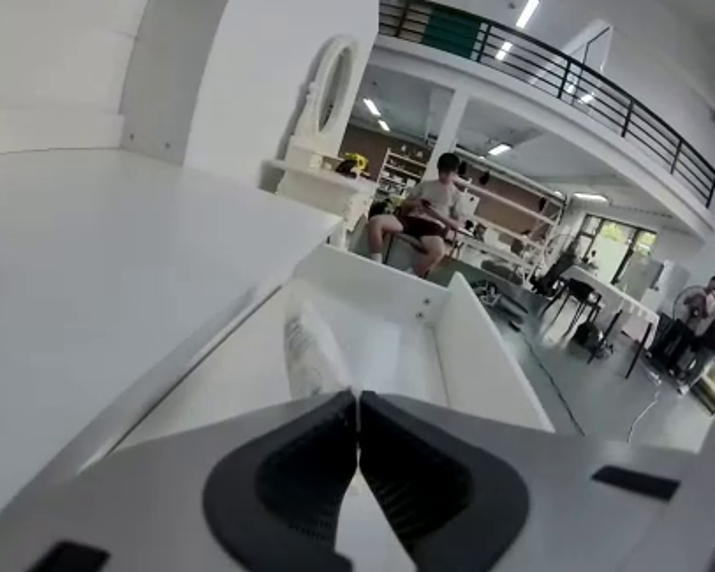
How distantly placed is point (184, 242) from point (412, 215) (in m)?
2.220

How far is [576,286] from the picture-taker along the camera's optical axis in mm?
2959

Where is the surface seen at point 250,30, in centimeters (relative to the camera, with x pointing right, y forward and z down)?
(-36.0, 63.2, -86.4)

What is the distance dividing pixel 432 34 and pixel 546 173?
394.2cm

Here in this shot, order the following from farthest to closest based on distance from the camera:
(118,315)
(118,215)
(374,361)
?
1. (374,361)
2. (118,215)
3. (118,315)

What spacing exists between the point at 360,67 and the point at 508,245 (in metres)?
4.092

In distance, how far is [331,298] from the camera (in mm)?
465

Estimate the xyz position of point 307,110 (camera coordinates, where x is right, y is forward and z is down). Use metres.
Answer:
(-0.258, 1.192, -0.911)

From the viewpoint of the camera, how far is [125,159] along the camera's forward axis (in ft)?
1.310

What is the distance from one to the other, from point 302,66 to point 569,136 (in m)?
4.035

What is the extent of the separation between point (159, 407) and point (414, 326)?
400 millimetres

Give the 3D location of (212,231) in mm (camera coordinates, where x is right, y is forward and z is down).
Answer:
(-149, 247, -55)

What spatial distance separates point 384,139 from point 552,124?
311.3 cm

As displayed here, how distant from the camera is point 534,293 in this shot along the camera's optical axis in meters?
3.969

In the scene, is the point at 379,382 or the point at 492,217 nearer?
the point at 379,382

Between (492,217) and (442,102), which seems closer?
(442,102)

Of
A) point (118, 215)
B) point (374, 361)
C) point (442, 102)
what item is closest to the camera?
point (118, 215)

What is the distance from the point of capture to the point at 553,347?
229.9cm

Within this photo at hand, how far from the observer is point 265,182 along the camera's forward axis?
1262 millimetres

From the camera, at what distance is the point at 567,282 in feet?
10.140

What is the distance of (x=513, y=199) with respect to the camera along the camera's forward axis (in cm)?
431.5

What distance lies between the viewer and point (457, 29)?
2.725 m

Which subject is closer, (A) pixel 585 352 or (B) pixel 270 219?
(B) pixel 270 219
